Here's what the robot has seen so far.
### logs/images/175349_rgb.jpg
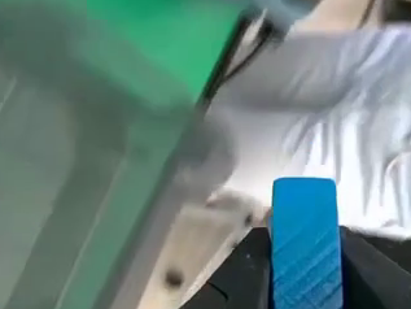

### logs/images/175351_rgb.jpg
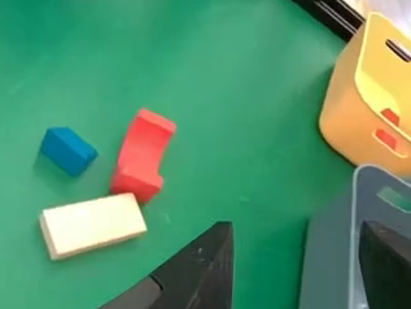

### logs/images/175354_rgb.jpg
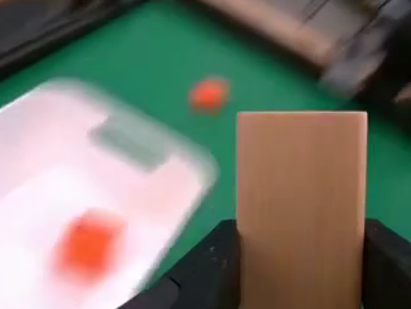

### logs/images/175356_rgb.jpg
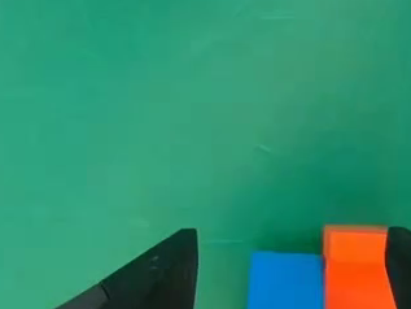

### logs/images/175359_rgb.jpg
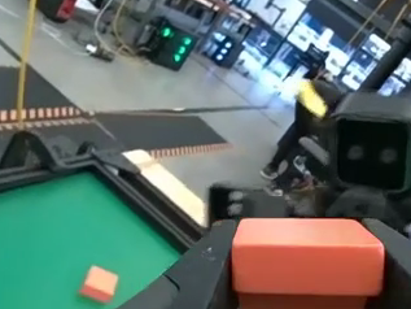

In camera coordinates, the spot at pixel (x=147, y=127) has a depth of 301.1 cm.
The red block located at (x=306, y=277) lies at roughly 7.8 cm from the camera.
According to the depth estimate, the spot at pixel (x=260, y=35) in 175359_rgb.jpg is 501.5 cm from the camera.
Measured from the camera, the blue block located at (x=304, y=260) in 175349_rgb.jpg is 8.0 cm away.
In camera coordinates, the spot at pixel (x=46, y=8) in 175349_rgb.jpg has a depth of 21.2 cm.
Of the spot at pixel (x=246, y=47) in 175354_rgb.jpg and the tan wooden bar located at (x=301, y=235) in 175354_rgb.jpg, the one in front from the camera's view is the tan wooden bar located at (x=301, y=235) in 175354_rgb.jpg.
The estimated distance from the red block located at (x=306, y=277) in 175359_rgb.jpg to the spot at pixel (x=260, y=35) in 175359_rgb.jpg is 518.0 cm.
